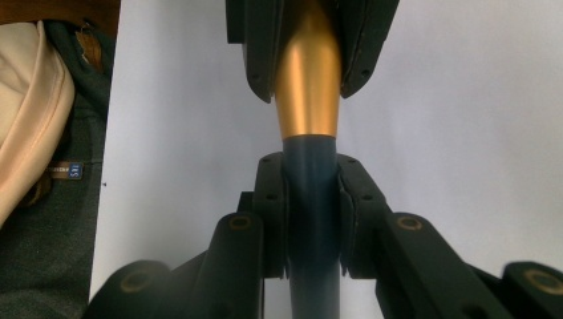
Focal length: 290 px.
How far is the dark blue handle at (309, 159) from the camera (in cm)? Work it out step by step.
True span ≈ 1.5 cm
Opposite edges: (283, 159), (336, 159)
Span in pixels = 336 - 283 = 53 px
Depth = focal length × true span / span in pixels = 290 × 1.5 / 53 = 8.2 cm
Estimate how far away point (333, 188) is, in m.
0.08
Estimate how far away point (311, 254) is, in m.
0.08
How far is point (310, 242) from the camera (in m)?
0.08
